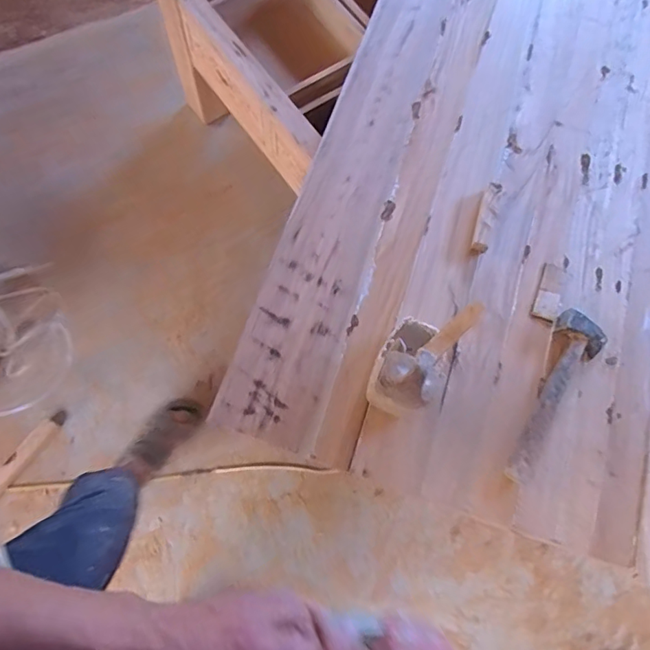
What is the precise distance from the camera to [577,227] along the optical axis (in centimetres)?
97.3

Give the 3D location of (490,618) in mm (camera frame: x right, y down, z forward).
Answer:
(407, 721, 1207)

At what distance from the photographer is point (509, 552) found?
1.249 metres

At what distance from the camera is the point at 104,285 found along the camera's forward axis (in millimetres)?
1406

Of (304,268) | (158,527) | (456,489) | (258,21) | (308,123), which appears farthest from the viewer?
(258,21)

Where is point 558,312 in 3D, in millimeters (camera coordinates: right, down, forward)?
(431, -23, 905)

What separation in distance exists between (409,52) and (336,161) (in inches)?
13.52

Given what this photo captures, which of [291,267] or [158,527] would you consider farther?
[158,527]

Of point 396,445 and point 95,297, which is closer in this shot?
point 396,445

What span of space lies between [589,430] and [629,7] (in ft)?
3.392

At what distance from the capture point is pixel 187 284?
1.419 m

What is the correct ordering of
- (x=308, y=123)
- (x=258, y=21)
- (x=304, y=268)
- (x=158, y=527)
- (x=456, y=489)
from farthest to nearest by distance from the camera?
1. (x=258, y=21)
2. (x=158, y=527)
3. (x=308, y=123)
4. (x=304, y=268)
5. (x=456, y=489)

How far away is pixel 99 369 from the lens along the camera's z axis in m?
1.334

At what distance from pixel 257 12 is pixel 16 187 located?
916mm

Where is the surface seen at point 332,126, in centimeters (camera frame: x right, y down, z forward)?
(1.5, -41.2, 101.9)

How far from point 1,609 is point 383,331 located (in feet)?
2.155

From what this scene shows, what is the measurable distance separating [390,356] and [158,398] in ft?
2.781

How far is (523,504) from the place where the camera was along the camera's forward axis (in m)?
0.822

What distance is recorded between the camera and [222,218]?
58.38 inches

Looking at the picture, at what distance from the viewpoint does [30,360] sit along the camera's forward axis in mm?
1171

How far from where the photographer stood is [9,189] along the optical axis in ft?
5.080

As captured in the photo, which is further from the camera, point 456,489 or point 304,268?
point 304,268

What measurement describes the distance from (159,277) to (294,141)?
1.896 feet
